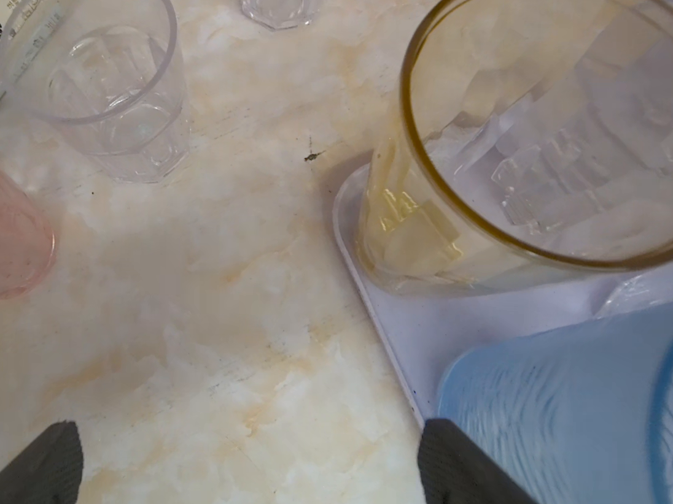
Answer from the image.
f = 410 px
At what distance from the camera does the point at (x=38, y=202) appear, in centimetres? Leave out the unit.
22.7
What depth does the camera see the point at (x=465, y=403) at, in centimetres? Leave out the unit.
20.0
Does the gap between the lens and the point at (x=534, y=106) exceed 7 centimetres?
Yes.
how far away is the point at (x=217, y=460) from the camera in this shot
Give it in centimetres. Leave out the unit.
21.4
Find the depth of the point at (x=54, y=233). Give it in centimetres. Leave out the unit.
22.4
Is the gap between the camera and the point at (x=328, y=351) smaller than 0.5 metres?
Yes.
